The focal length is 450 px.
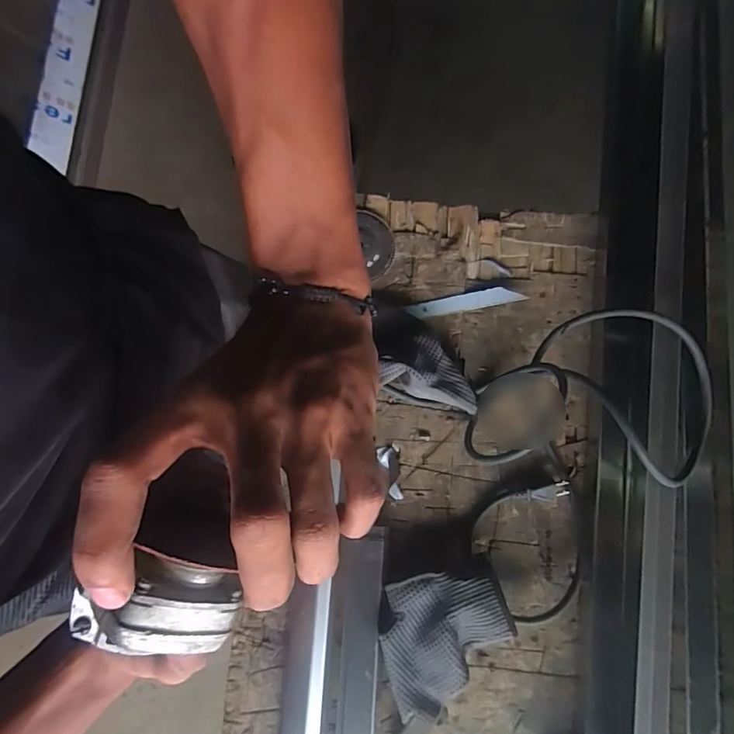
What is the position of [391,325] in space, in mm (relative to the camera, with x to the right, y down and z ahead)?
(28, -48, 523)

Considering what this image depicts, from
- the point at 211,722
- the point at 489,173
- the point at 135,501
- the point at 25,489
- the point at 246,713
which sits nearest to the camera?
the point at 135,501

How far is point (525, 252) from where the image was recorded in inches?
22.35

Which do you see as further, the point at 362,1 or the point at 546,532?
the point at 362,1

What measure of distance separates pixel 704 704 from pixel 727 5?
177.5cm

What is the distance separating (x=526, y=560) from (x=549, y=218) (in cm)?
41.2

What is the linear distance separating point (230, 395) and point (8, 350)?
112 mm

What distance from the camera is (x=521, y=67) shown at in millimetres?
1318

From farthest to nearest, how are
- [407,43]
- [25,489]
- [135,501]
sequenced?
[407,43] > [25,489] > [135,501]

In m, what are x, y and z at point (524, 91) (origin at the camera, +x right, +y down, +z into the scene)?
(0.478, -0.832, 1.367)

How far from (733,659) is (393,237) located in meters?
0.598

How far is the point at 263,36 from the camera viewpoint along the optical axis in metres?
0.192

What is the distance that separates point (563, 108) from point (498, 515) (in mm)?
1354

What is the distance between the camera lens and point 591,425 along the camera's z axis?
0.532 metres

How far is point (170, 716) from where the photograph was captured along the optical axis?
1.188m

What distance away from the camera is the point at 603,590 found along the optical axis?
492 millimetres

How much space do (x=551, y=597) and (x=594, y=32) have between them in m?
1.410

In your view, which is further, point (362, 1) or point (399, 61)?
point (399, 61)

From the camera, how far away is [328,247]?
8.80 inches

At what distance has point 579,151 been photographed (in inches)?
56.18

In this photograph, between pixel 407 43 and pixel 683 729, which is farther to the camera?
pixel 407 43

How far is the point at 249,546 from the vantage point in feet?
0.497

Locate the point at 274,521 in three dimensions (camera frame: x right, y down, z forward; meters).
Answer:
(-0.031, 0.052, 0.152)
